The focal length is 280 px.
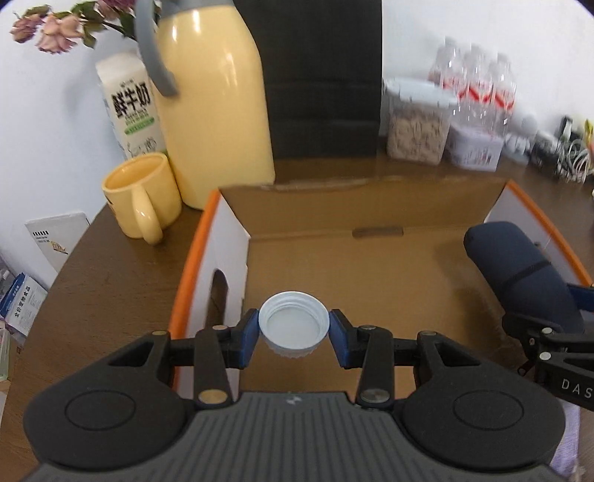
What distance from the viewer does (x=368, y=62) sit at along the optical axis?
328 mm

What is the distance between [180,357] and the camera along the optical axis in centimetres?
9.3

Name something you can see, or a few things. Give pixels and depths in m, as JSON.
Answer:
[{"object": "milk carton", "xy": [127, 104], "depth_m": 0.317}, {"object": "yellow mug", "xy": [143, 192], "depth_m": 0.267}, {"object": "open cardboard box", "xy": [371, 259], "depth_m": 0.270}, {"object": "white screw cap", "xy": [294, 322], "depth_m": 0.131}, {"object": "yellow thermos jug", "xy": [211, 99], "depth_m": 0.255}]

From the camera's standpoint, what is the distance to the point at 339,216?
28.3 cm

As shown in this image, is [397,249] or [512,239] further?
[397,249]

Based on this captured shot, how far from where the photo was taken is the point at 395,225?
0.294 meters

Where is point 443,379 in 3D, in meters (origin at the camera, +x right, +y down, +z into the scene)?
(0.040, 0.035, 0.061)

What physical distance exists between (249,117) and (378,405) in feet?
1.023

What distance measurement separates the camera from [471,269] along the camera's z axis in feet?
0.814

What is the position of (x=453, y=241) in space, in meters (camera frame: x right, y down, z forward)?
(0.180, -0.007, 0.278)

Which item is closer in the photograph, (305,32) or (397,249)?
(397,249)

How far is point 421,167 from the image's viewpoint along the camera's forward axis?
411 millimetres

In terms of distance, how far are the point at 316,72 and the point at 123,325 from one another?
41.1 centimetres

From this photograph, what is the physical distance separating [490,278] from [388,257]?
10.9cm

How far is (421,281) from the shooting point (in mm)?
245

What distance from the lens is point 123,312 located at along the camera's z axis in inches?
9.39

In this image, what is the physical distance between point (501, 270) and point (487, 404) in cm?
16.8

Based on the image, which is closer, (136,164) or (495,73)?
(136,164)
